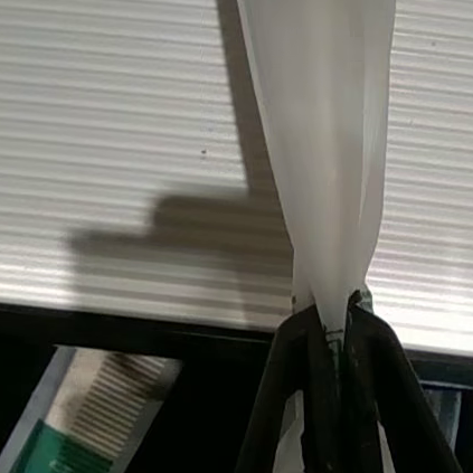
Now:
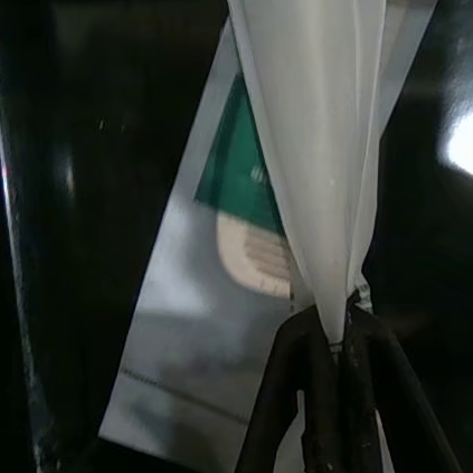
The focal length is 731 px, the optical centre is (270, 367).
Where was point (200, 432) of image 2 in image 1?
out of view
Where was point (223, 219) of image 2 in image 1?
out of view
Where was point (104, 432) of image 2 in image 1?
out of view
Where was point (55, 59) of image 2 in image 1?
out of view
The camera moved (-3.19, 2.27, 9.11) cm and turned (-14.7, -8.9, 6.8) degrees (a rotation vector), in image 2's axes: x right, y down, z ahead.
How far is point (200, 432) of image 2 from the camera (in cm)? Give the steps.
Match in image 1: out of view, so can't triangulate
Depth by eye ≈ 17.9 cm
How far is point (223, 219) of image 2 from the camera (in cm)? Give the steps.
Match in image 1: out of view, so can't triangulate
Depth by eye ≈ 16.0 cm
